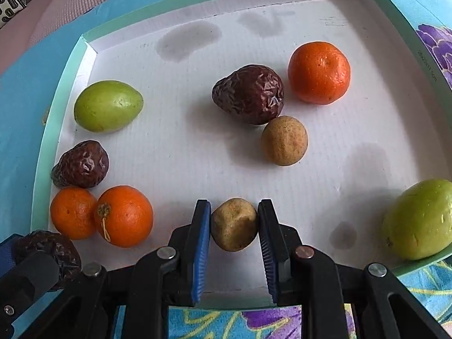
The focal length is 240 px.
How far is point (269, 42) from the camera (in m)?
0.181
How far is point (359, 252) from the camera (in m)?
0.111
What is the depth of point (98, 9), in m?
0.285
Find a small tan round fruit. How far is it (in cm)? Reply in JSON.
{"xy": [234, 229], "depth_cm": 11.0}
